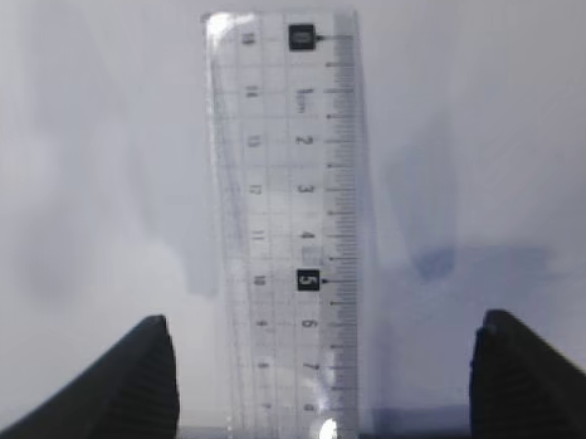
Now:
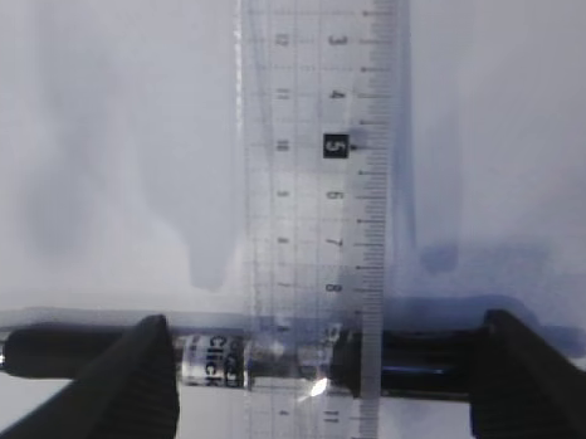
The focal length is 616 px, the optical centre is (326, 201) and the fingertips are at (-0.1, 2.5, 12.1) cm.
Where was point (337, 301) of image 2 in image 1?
[316, 419]
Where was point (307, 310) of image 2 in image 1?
[288, 428]
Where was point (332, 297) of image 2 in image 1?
[311, 416]
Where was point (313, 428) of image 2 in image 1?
out of view
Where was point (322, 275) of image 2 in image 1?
[300, 396]
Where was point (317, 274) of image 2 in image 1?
[296, 395]
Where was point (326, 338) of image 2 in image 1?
out of view
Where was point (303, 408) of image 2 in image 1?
out of view
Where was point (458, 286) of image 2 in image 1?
[430, 396]
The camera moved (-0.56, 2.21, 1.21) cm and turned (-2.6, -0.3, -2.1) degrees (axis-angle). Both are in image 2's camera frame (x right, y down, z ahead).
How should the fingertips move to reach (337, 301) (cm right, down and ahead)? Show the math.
Match in image 1: (316, 419)
Lens distortion: small
With the camera's turn undone = (316, 419) rotated by (2.6, 0.3, 2.1) degrees = (312, 388)
Disparity in y = 388 - 301 = 87 px
Pixels from centre = 388 - 201 = 187 px
Depth = (focal length * move down - pixels from centre * move ahead) / disparity = (616 * 2.21 - 187 * 1.21) / 87 = (1361.36 - 226.27) / 87 = 1135.09 / 87 = 13.0 cm
Right of the camera = (x - centre x) * depth / focal length = (337 - 326) * 13.0 / 616 = 0.2 cm
Down from the camera = (y - centre y) * depth / focal length = (301 - 201) * 13.0 / 616 = 2.1 cm
From the fingertips = (right, down, depth) - fingertips = (0.2, 2.1, 13.0) - (-0.1, 2.5, 12.1) = (0.3, -0.4, 0.9) cm
Between the fingers? maybe
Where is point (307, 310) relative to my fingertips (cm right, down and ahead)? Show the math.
Match in image 1: (288, 428)
Lens distortion: small
With the camera's turn undone = (288, 428) rotated by (2.6, 0.3, 2.1) degrees = (284, 395)
Disparity in y = 395 - 310 = 85 px
Pixels from centre = 395 - 201 = 194 px
Depth = (focal length * move down - pixels from centre * move ahead) / disparity = (616 * 2.21 - 194 * 1.21) / 85 = (1361.36 - 234.74) / 85 = 1126.62 / 85 = 13.3 cm
Right of the camera = (x - centre x) * depth / focal length = (307 - 326) * 13.3 / 616 = -0.4 cm
Down from the camera = (y - centre y) * depth / focal length = (310 - 201) * 13.3 / 616 = 2.4 cm
From the fingertips = (right, down, depth) - fingertips = (-0.4, 2.4, 13.3) - (-0.1, 2.5, 12.1) = (-0.3, -0.1, 1.2) cm
Between the fingers? maybe
